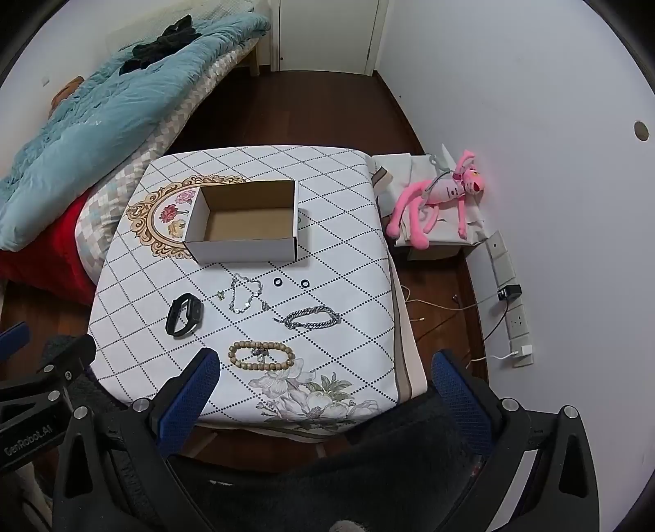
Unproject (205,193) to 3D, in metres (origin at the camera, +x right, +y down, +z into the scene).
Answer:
(-0.217, -0.155, 0.406)

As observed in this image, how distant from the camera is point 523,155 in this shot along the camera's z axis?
0.503 metres

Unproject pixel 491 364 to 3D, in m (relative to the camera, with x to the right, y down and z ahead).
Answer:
(0.579, 0.300, 0.707)

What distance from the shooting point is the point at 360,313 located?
0.392 m

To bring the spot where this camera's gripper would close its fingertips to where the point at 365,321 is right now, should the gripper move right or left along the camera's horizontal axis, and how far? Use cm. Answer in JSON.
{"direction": "right", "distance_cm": 6.2}

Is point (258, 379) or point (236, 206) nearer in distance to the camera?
point (258, 379)

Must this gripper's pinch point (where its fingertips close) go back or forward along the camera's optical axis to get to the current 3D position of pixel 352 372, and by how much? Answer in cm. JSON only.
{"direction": "forward", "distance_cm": 22.6}

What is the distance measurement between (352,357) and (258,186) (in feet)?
1.058

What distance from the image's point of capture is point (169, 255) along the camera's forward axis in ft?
1.340

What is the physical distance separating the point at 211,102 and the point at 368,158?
161.4 centimetres

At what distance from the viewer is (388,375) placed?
35.6 cm

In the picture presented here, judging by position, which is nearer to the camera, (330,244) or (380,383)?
(380,383)

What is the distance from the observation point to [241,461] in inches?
24.25

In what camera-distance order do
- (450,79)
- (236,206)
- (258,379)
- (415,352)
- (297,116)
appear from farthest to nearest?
(297,116)
(450,79)
(236,206)
(415,352)
(258,379)

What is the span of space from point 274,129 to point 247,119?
0.241 metres

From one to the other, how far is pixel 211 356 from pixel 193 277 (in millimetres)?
347

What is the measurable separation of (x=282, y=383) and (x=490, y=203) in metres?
0.833

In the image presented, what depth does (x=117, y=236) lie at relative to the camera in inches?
16.26

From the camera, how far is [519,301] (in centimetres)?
59.1

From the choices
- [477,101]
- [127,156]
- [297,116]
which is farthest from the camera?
[297,116]

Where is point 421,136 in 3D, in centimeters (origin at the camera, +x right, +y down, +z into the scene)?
(53.2, -78.1, 116.6)

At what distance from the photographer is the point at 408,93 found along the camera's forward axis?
1216 millimetres

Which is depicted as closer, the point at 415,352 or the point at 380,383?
the point at 380,383

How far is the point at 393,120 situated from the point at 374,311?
5.147 ft

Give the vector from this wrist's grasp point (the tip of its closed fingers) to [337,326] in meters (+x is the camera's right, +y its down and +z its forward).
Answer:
(0.019, 0.038, 0.254)

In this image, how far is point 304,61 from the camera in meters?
1.639

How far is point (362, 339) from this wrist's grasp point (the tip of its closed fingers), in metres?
0.258
